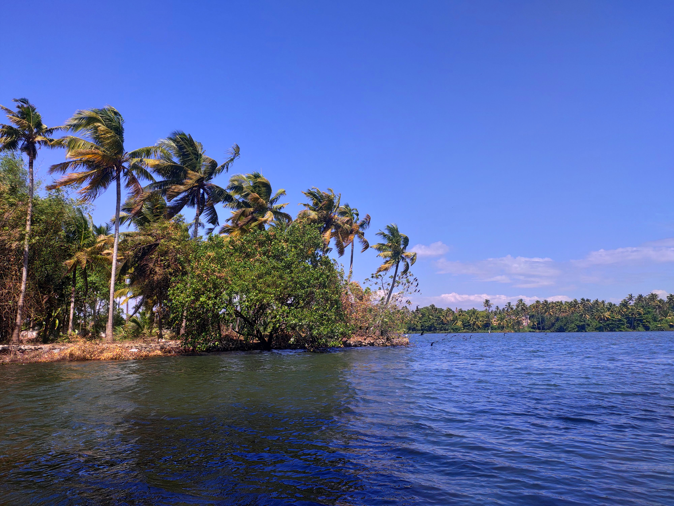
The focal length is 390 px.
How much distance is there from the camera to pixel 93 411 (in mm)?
10180

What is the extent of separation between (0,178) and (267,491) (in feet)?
87.2

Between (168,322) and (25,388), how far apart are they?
651 inches

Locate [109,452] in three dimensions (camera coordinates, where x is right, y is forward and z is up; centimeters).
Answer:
(-411, 703, -360)

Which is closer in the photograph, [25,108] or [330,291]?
[25,108]

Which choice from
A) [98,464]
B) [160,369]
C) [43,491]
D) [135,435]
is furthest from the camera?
[160,369]

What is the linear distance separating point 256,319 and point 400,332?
65.2 ft

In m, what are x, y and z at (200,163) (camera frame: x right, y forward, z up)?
(-10.84, 30.81, 7.10)

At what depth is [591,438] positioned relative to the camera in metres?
8.24

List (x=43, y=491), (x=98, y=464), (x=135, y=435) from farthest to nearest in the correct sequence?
(x=135, y=435), (x=98, y=464), (x=43, y=491)

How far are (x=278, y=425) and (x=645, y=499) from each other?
264 inches

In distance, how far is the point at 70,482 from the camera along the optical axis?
5652 mm

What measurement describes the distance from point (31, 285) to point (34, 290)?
77 cm

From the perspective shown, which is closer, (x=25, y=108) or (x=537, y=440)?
(x=537, y=440)

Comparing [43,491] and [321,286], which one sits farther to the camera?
[321,286]

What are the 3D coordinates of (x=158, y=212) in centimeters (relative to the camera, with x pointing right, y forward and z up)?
(-1500, 3275, 337)

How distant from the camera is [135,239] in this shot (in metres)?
28.4

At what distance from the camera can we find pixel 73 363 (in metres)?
20.4

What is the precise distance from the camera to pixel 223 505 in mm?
5000

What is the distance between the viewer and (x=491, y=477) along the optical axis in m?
6.20

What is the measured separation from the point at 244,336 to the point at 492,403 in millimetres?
22184

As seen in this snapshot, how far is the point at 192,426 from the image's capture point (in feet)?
28.9

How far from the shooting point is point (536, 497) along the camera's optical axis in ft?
18.0
